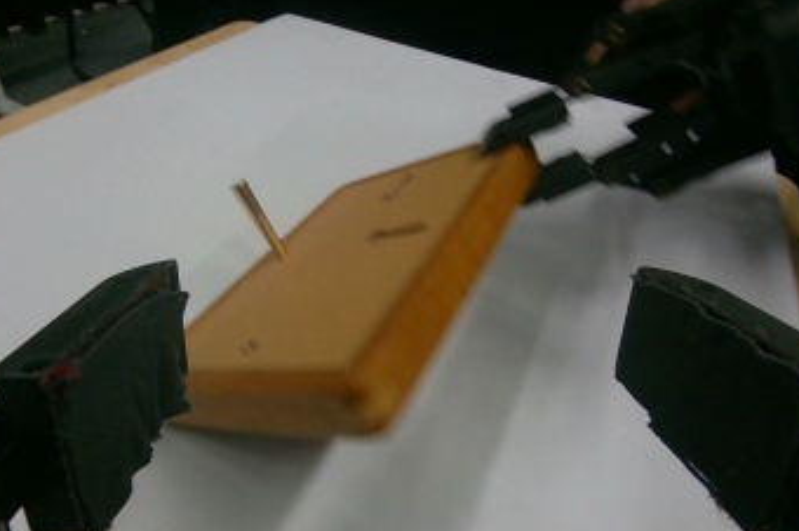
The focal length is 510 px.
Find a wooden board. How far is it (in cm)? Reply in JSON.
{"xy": [311, 344], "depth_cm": 15.8}
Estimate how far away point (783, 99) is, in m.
0.19
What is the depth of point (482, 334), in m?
0.26
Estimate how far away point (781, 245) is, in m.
0.34
